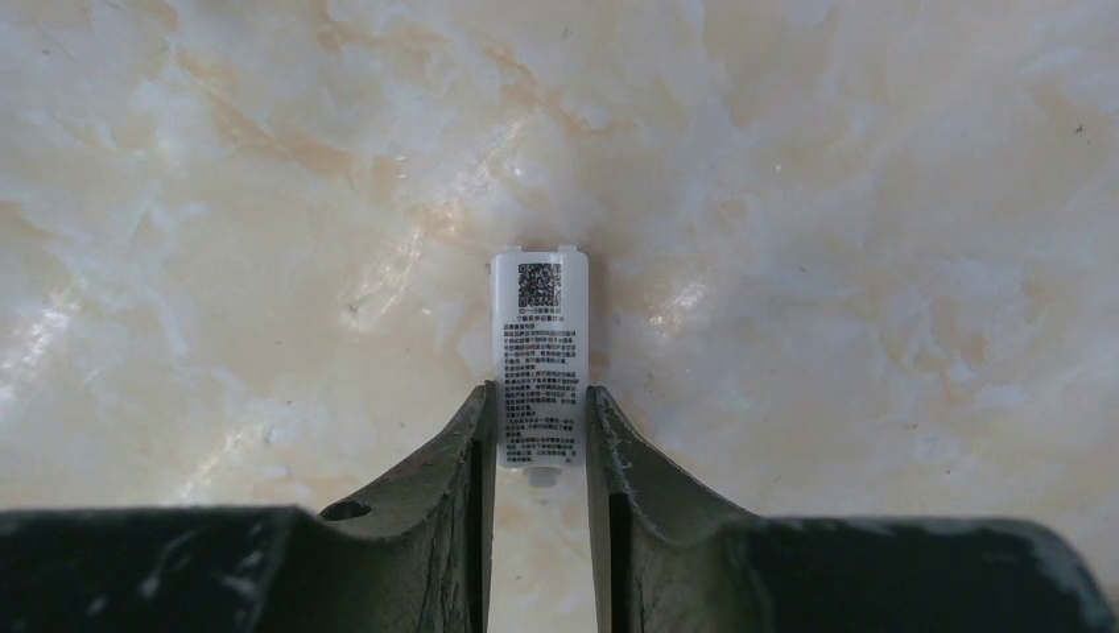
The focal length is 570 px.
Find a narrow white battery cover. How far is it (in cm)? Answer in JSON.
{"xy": [537, 280], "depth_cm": 13.9}
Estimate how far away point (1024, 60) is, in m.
0.130
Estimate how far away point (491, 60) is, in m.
0.134
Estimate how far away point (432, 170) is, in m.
0.142
